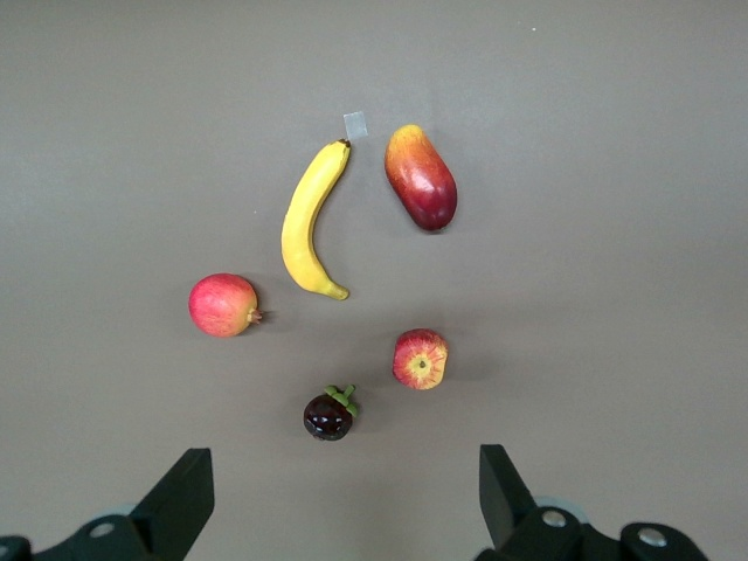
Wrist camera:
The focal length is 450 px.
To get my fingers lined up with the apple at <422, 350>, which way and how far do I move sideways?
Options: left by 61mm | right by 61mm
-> right by 61mm
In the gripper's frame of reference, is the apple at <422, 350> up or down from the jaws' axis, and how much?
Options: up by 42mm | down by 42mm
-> down by 42mm
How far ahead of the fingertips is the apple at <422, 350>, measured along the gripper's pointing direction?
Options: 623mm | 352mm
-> 352mm
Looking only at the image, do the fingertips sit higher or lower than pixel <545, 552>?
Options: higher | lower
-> higher
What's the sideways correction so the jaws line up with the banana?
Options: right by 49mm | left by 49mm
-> left by 49mm
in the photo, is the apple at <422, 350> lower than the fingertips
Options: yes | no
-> no
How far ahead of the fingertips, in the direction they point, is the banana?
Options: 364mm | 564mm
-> 364mm
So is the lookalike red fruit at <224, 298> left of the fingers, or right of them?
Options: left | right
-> left
